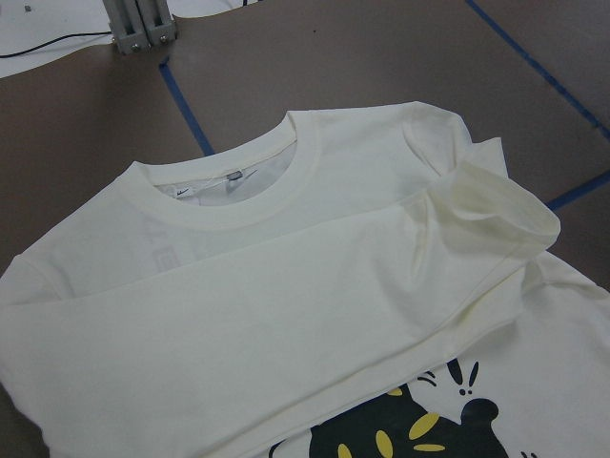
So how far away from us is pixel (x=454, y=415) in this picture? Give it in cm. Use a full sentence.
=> From the lens, pixel (x=454, y=415) is about 34 cm away.
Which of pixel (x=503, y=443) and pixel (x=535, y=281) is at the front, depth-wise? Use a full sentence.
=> Between pixel (x=503, y=443) and pixel (x=535, y=281), the one more in the foreground is pixel (x=503, y=443).
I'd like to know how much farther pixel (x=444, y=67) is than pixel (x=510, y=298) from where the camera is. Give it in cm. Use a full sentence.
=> From the viewpoint, pixel (x=444, y=67) is farther than pixel (x=510, y=298) by approximately 14 cm.
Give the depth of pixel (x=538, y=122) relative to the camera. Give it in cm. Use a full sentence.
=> Relative to the camera, pixel (x=538, y=122) sits at a depth of 48 cm.
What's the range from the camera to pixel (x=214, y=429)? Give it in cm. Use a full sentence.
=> The distance between the lens and pixel (x=214, y=429) is 32 cm.
